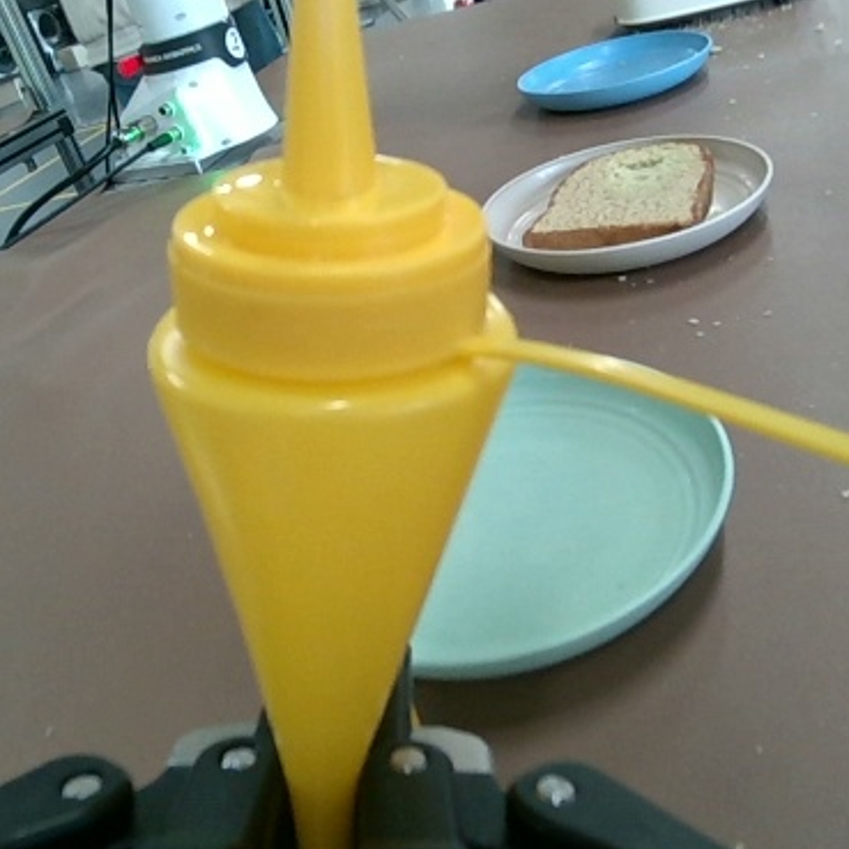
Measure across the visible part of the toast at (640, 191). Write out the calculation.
Physical size ≈ 11.6 cm
Edges: (543, 211), (712, 178)
Apparent size = √((712 - 543)² + (211 - 178)²) = 172 px
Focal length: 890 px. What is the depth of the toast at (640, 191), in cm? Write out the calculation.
Distance from the camera = focal length × physical size / apparent size = 890 × 11.6 / 172 = 60.0 cm
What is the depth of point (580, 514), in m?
0.372
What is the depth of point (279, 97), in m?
1.363
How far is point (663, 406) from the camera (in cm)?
40.3
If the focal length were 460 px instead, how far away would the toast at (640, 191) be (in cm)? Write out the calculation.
Distance from the camera = focal length × physical size / apparent size = 460 × 11.6 / 172 = 31.0 cm
